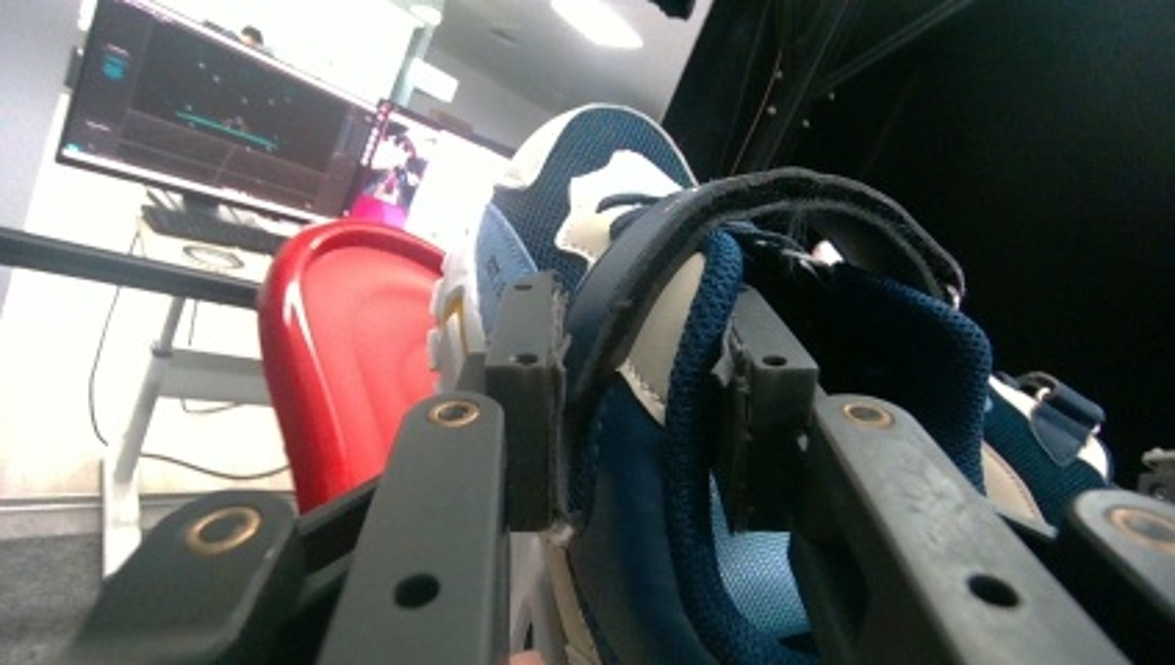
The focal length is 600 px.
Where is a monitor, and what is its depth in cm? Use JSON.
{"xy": [198, 117], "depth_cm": 130.6}
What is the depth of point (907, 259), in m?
0.103
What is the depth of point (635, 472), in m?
0.092
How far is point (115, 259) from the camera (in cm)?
82.0
